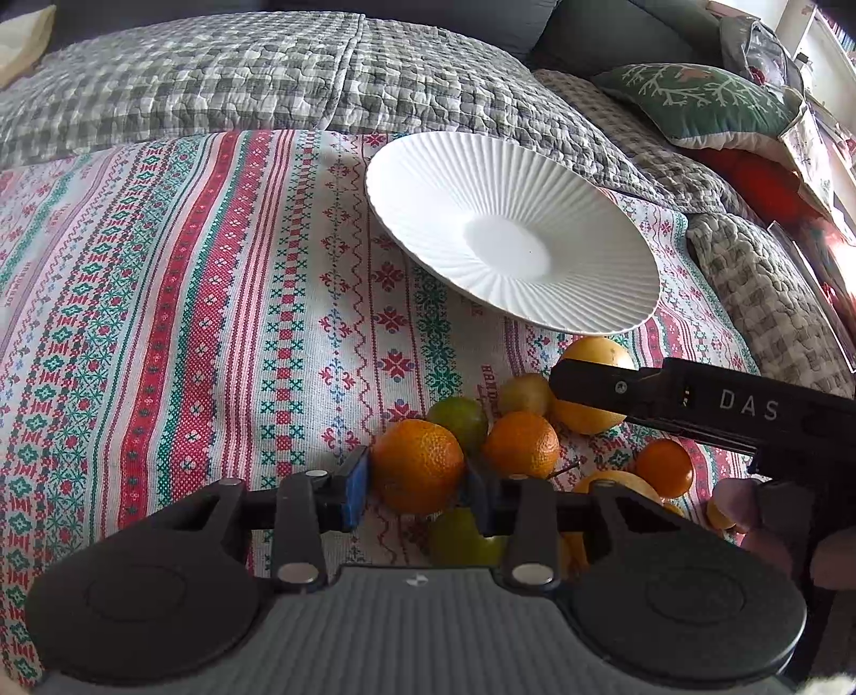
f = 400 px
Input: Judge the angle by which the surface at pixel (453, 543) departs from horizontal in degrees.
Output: Roughly 31 deg.
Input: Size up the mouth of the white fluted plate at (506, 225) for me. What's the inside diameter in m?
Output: Roughly 0.20m.
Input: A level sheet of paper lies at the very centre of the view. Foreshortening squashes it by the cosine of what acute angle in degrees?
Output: Roughly 38 deg.
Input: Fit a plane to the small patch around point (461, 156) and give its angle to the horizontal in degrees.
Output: Roughly 29 deg.
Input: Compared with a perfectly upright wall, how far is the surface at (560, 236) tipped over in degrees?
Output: Roughly 65 deg.
